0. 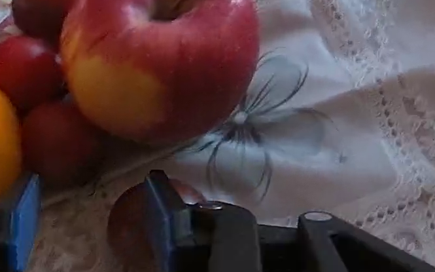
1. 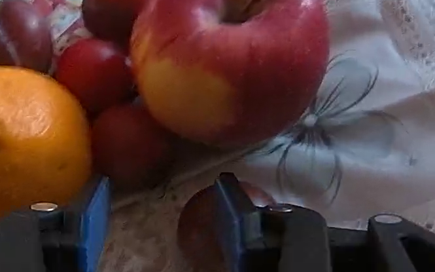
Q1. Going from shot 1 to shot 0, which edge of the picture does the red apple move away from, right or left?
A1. right

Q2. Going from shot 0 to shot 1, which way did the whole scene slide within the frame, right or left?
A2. right

